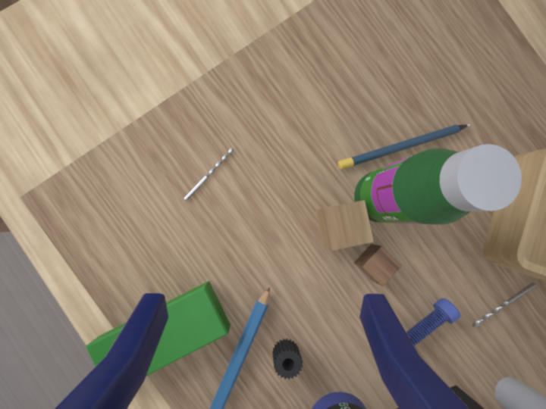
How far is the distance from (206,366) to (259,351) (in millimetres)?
44

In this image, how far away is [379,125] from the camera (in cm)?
25.8

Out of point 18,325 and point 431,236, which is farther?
point 18,325

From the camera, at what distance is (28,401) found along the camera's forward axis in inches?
18.53

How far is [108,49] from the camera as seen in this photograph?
250 millimetres

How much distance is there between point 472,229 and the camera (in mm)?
259

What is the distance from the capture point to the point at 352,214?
0.727ft

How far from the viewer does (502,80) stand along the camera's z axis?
266 mm

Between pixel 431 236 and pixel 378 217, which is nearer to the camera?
pixel 378 217

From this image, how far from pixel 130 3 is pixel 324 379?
0.351 meters

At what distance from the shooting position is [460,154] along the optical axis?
13.9cm

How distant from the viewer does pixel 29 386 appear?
0.485 meters

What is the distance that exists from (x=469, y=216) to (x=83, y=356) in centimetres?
73.1

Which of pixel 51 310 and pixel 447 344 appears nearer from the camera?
pixel 447 344

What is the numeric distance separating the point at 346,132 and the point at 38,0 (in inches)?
10.94

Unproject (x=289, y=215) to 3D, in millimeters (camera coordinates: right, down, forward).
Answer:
(14, 9, 251)

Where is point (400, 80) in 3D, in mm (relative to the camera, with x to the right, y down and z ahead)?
(111, -107, 261)
